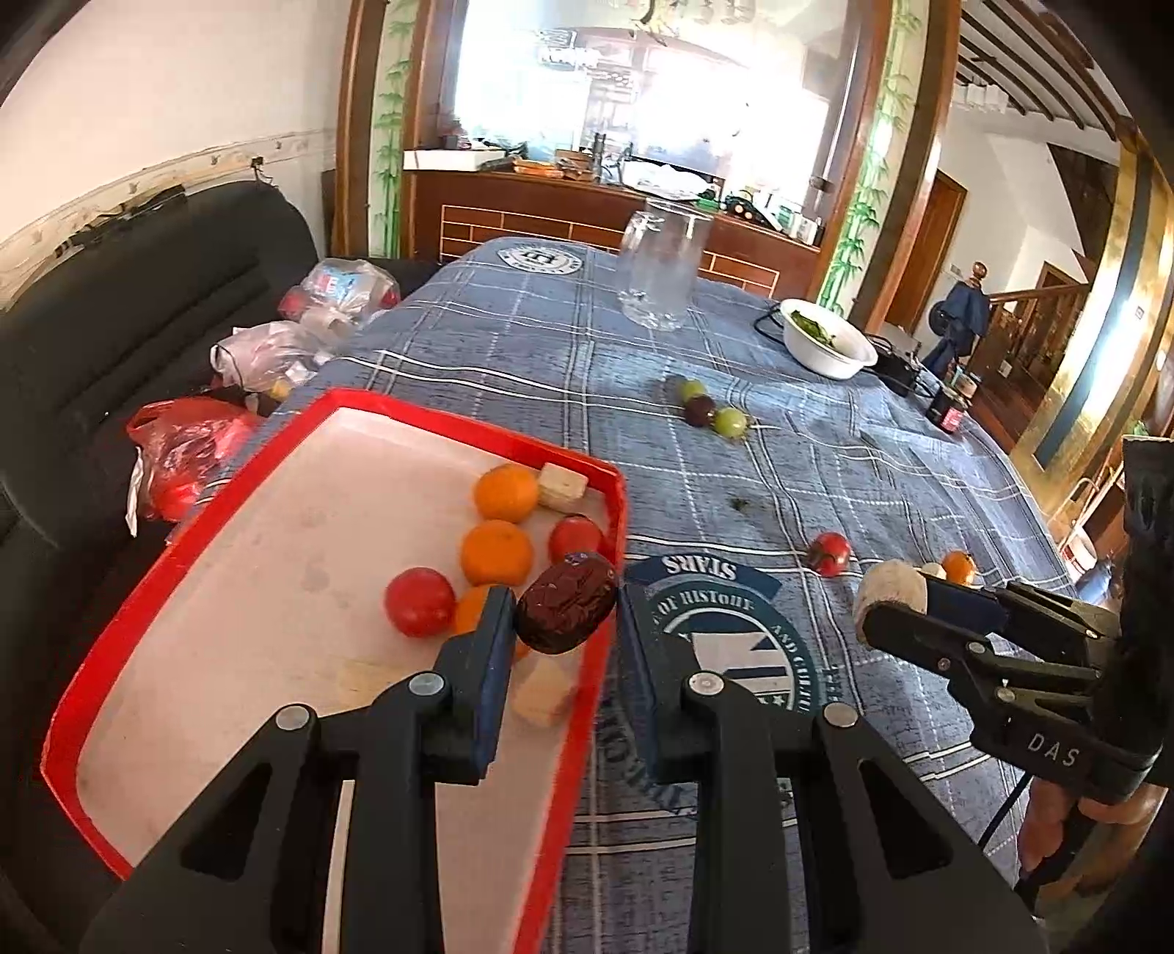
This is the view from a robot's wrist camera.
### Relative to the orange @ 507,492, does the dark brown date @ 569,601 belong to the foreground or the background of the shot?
the foreground

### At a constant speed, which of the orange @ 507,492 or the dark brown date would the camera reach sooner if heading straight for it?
the dark brown date

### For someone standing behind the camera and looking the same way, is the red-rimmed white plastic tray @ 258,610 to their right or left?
left

